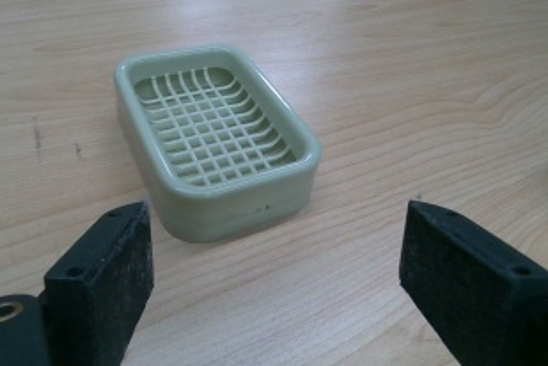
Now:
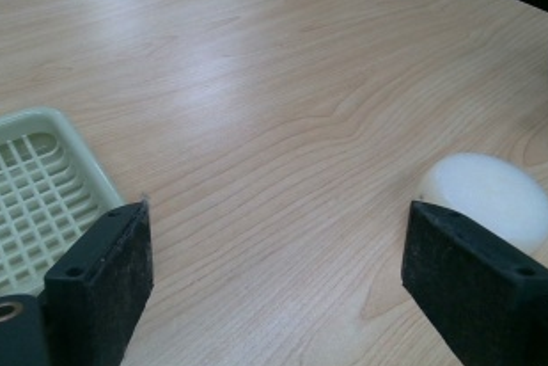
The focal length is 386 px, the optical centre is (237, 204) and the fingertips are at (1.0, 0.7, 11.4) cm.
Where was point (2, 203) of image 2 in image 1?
[190, 119]
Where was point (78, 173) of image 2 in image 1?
[257, 106]
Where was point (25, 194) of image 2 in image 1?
[209, 115]
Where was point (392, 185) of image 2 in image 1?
[540, 172]
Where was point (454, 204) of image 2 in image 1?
out of view
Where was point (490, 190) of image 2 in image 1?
out of view
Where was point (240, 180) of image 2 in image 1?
[392, 142]
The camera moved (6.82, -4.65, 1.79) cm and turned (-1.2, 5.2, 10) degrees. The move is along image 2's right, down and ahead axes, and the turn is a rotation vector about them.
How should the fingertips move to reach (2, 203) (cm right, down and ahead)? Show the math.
In image 1: (190, 119)
Lens distortion: small
Without the rotation = (190, 119) rotated by (1.2, -5.2, -10) degrees = (139, 122)
Disparity in x = 139 − 2 = 137 px
Pixels from centre = 139 − 237 = -98 px
Depth = (focal length × move right − pixels from centre × move ahead) / disparity = (386 × 6.82 − (-98) × 1.79) / 137 = (2632.52 − (-175.42)) / 137 = 2807.94 / 137 = 20.5 cm
Right of the camera = (x − centre x) × depth / focal length = (2 − 237) × 20.5 / 386 = -12.5 cm
Down from the camera = (y − centre y) × depth / focal length = (203 − 204) × 20.5 / 386 = -0.1 cm
From the fingertips = (right, down, depth) − fingertips = (-12.5, -0.1, 20.5) − (1.0, 0.7, 11.4) = (-13.5, -0.8, 9.1) cm
Is that point where the fingertips would close? no
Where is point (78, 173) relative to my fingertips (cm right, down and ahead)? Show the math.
In image 1: (257, 106)
Lens distortion: small
Without the rotation = (257, 106) rotated by (1.2, -5.2, -10) degrees = (204, 98)
Disparity in x = 204 − 78 = 126 px
Pixels from centre = 204 − 237 = -33 px
Depth = (focal length × move right − pixels from centre × move ahead) / disparity = (386 × 6.82 − (-33) × 1.79) / 126 = (2632.52 − (-59.07)) / 126 = 2691.59 / 126 = 21.4 cm
Right of the camera = (x − centre x) × depth / focal length = (78 − 237) × 21.4 / 386 = -8.8 cm
Down from the camera = (y − centre y) × depth / focal length = (173 − 204) × 21.4 / 386 = -1.7 cm
From the fingertips = (right, down, depth) − fingertips = (-8.8, -1.7, 21.4) − (1.0, 0.7, 11.4) = (-9.8, -2.4, 10.0) cm
Is that point where the fingertips would close? no
